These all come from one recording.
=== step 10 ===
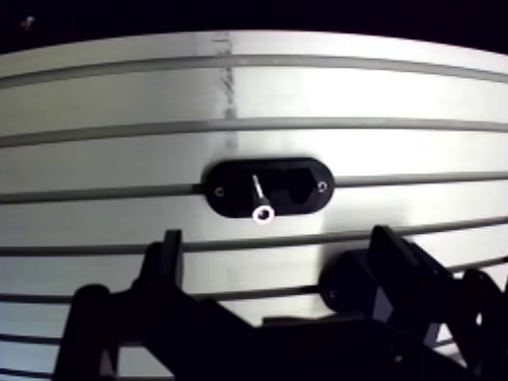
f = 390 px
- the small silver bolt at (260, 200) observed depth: 269 millimeters.
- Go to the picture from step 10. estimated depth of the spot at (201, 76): 286 millimeters.
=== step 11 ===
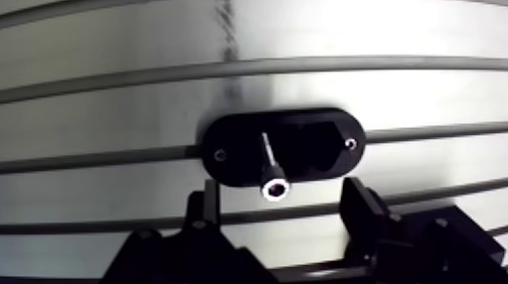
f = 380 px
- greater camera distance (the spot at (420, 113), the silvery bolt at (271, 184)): The spot at (420, 113).
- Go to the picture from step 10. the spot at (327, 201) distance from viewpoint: 318 millimeters.
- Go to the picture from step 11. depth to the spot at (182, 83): 224 millimeters.
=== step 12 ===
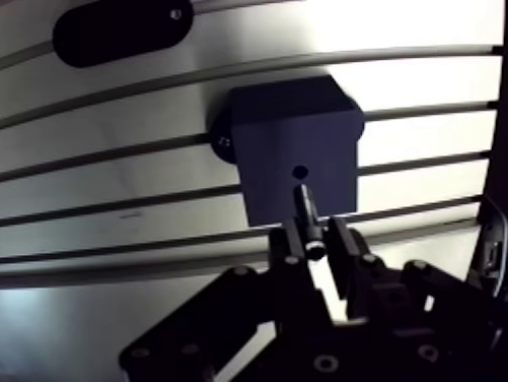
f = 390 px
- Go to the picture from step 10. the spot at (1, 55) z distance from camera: 254 millimeters.
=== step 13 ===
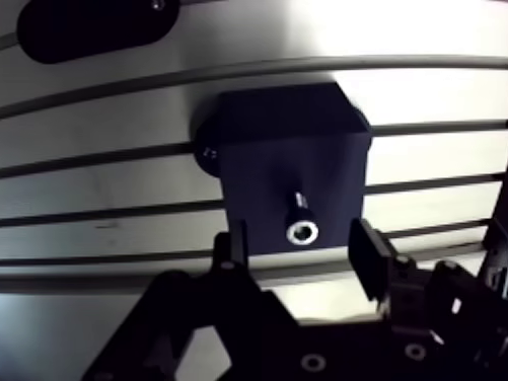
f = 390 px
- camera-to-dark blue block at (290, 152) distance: 185 millimeters.
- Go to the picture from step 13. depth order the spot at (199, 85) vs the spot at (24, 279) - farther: The spot at (24, 279).
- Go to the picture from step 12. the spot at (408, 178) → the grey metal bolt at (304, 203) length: 179 millimeters.
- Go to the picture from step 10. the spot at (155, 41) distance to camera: 273 millimeters.
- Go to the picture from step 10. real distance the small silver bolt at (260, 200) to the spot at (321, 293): 130 millimeters.
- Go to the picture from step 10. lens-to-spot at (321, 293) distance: 345 millimeters.
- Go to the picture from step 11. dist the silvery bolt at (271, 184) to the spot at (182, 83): 83 millimeters.
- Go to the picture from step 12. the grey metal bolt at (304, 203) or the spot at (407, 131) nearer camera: The grey metal bolt at (304, 203).
